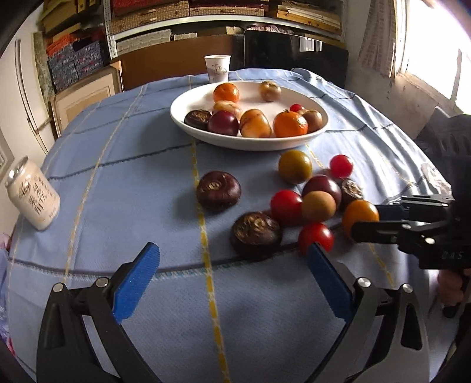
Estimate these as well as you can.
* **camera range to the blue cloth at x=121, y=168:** 21.4 cm
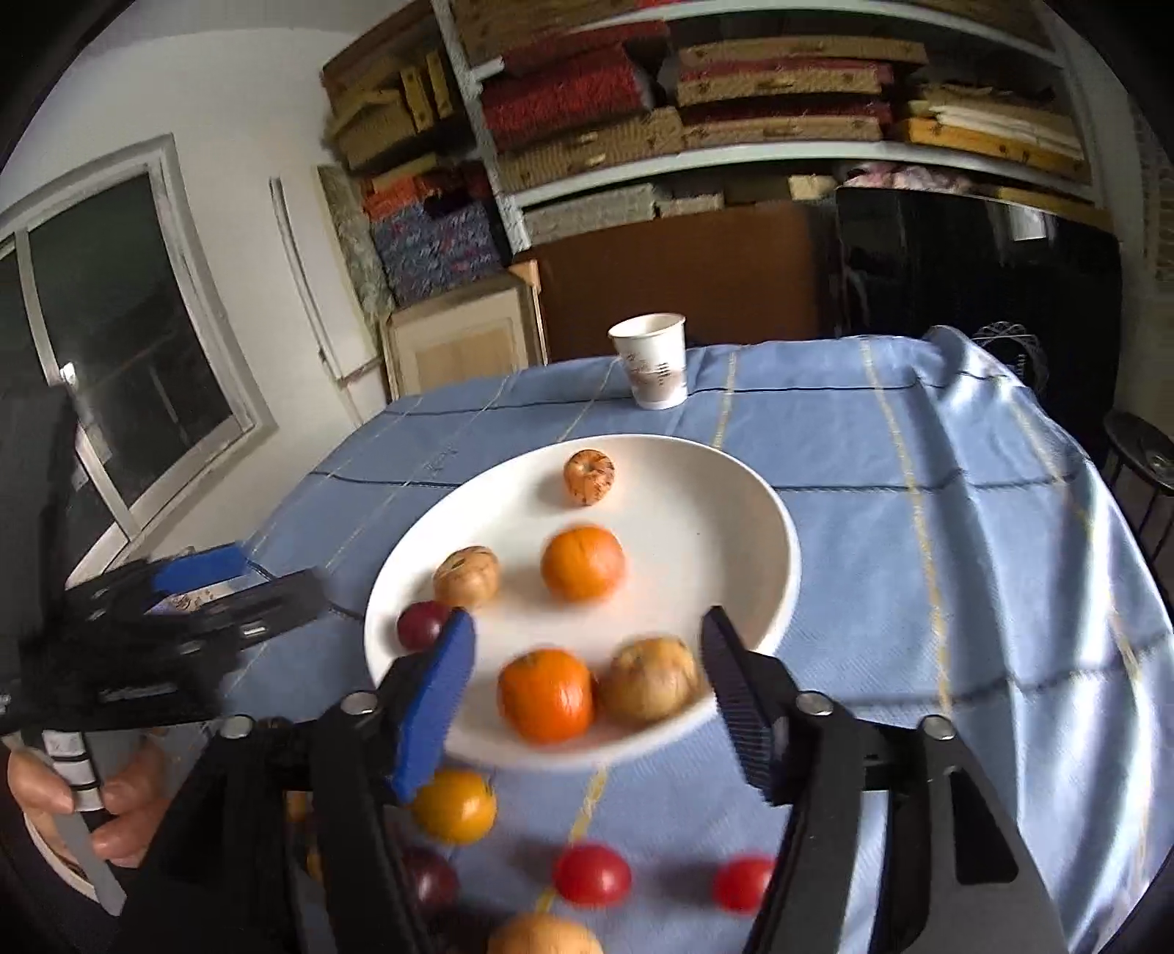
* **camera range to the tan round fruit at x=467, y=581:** 25.0 cm
